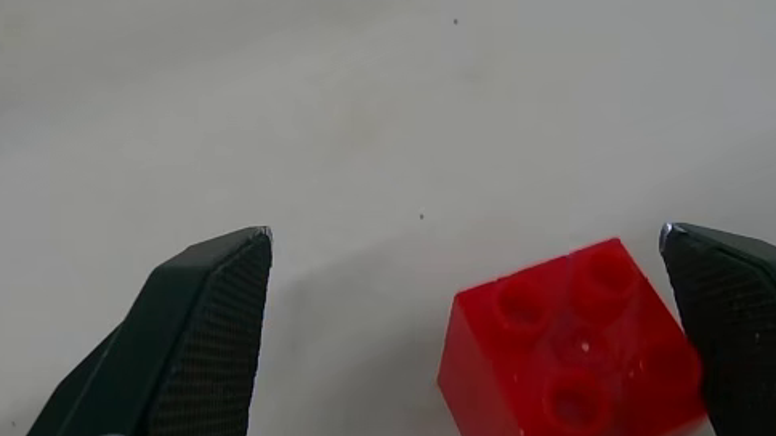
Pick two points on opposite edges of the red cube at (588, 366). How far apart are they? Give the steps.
Physical span ≈ 4.1 cm
Opposite edges: (457, 425), (678, 327)
Span in the image = sqrt((678 - 457)^2 + (425 - 327)^2) = 242 px
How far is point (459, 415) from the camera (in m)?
0.112
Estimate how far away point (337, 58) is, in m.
0.172
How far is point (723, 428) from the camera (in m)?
0.082
